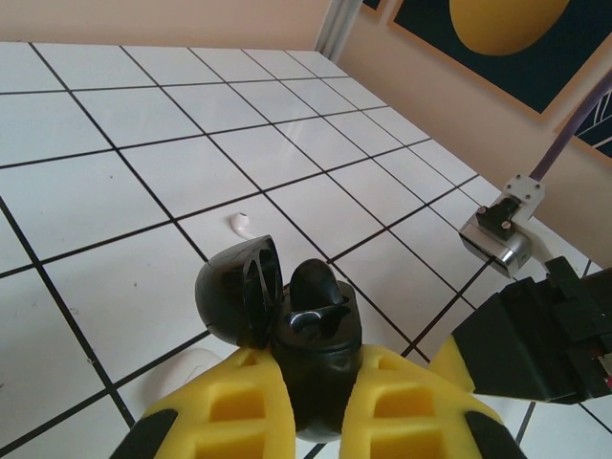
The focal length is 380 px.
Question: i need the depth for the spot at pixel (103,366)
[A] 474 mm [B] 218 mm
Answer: B

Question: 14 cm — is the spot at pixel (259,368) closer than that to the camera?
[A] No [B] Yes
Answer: B

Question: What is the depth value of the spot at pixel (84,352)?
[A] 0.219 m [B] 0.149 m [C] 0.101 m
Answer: A

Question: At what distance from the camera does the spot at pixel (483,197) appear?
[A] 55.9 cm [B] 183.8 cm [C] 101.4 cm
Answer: A

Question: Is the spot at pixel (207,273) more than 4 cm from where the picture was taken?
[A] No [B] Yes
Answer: B

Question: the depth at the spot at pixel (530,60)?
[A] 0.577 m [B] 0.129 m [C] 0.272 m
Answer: A

